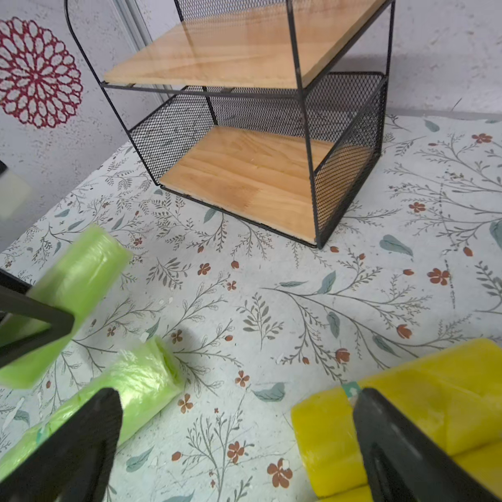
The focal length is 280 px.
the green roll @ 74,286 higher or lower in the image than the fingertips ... higher
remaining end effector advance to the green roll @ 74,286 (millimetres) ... 119
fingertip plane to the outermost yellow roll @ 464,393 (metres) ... 0.05
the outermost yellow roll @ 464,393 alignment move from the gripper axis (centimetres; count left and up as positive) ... (-13, -6)
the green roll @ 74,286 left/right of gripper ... left
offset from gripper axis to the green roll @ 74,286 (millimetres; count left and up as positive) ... (128, -36)
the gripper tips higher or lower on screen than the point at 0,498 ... higher
